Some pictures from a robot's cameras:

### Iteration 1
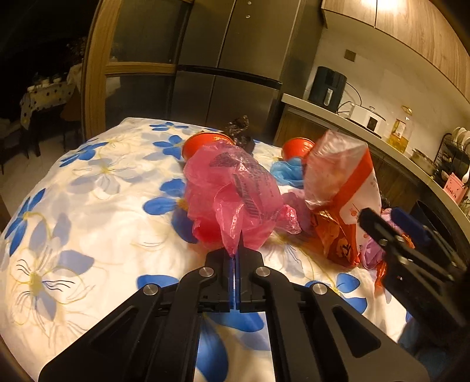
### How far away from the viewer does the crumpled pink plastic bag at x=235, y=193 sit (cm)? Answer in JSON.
{"answer_cm": 10.5}


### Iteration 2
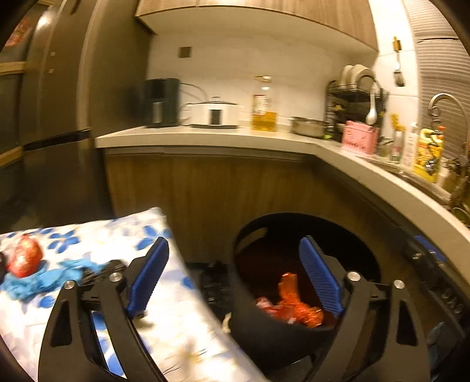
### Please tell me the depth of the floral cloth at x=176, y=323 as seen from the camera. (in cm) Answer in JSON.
{"answer_cm": 18.4}

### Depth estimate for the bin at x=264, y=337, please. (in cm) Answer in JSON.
{"answer_cm": 15.7}


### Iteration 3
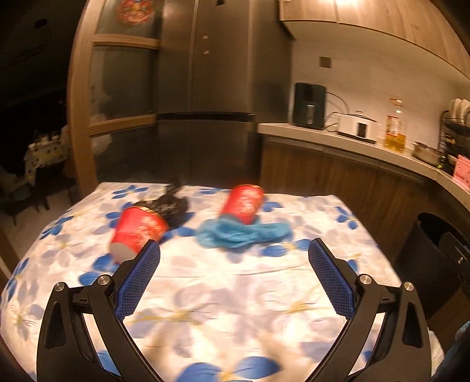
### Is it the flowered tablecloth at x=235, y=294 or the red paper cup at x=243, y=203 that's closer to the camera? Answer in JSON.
{"answer": "flowered tablecloth"}

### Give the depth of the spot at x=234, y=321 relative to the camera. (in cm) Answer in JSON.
{"answer_cm": 16.5}

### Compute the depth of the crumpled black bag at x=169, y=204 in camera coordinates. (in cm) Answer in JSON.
{"answer_cm": 31.5}

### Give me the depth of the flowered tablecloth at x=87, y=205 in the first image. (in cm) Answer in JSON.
{"answer_cm": 15.3}

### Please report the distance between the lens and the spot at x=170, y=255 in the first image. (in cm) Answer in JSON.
{"answer_cm": 14.6}

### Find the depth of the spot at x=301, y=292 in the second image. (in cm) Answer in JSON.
{"answer_cm": 35.2}

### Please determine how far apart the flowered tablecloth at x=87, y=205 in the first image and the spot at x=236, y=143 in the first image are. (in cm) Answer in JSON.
{"answer_cm": 25.3}

